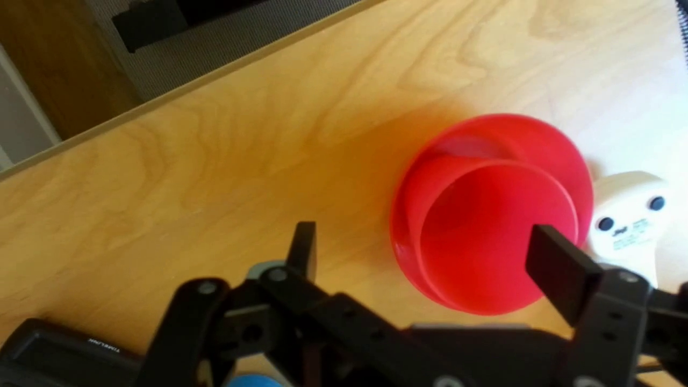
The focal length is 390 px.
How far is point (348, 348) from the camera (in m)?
0.081
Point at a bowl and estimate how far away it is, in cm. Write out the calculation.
Pixel: (561, 155)
Opposite edges: (423, 293), (558, 130)
Span in the image = √((558 - 423)² + (293 - 130)²) = 212 px
Actual span ≈ 11.4 cm
Depth = focal length · actual span / span in the image = 390 · 11.4 / 212 = 21.0 cm
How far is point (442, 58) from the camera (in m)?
0.245
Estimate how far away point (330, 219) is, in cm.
26.7
